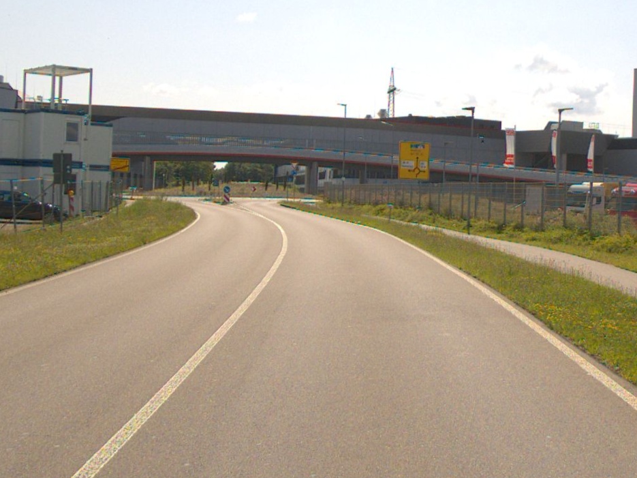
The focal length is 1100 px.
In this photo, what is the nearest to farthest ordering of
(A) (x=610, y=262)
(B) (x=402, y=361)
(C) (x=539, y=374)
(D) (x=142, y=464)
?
(D) (x=142, y=464) → (C) (x=539, y=374) → (B) (x=402, y=361) → (A) (x=610, y=262)

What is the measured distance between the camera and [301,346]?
1100 cm

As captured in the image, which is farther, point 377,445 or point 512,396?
point 512,396

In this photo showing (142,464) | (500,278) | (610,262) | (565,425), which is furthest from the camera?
(610,262)

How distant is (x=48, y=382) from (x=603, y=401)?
4.41m

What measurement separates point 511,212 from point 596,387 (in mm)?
36012

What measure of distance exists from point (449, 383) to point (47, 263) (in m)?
13.0

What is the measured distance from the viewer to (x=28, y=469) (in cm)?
627

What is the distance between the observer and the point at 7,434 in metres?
7.28

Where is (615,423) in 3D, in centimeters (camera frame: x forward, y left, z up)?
(730, -199, -118)

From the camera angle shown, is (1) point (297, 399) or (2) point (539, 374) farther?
(2) point (539, 374)

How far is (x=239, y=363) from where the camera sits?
33.2 feet

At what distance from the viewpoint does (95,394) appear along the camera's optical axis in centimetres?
855

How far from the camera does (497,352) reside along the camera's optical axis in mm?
10517

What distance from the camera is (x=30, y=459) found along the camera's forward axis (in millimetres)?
6556

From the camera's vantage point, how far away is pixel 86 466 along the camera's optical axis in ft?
21.0

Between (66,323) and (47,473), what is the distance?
689 cm

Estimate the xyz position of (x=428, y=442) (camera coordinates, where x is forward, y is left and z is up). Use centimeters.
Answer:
(669, -67, -117)

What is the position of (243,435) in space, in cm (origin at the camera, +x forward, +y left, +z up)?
(702, 46, -117)

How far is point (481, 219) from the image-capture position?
1913 inches

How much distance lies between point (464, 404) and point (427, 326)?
14.8 feet

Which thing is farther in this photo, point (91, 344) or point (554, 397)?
point (91, 344)

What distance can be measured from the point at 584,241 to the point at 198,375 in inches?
1043
